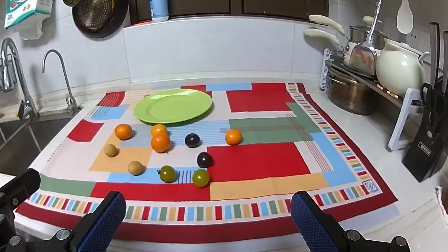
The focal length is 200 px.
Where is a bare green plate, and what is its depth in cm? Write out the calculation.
Pixel: (173, 107)
Edge pixels: (132, 111), (212, 101)
Apparent size = √((212 - 132)² + (111 - 101)²) = 81 px
True size ≈ 22.1 cm
Distance = focal length × true size / apparent size = 200 × 22.1 / 81 = 54.6 cm
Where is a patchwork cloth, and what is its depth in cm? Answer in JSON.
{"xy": [257, 159], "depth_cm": 36.6}
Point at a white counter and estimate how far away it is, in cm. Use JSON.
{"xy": [368, 133], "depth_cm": 41.7}
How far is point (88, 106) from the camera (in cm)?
64.2
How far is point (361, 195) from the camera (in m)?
0.260
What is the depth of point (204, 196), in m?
0.298
